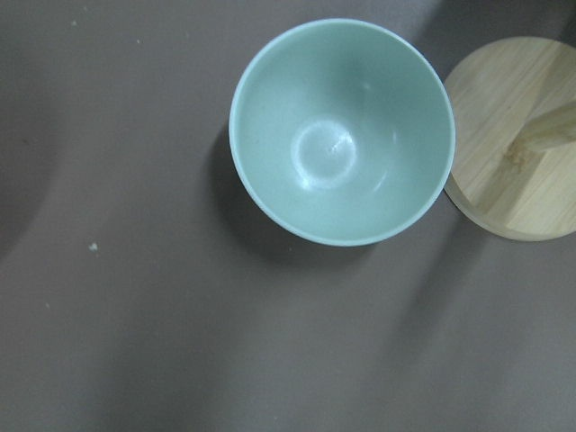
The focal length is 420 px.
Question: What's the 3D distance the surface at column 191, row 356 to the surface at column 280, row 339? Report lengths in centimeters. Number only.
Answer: 6.2

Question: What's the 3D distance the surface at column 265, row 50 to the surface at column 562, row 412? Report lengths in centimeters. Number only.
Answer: 32.6

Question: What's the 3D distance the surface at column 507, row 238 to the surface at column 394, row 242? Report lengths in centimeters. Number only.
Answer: 8.4

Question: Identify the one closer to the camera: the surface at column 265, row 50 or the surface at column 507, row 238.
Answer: surface at column 265, row 50

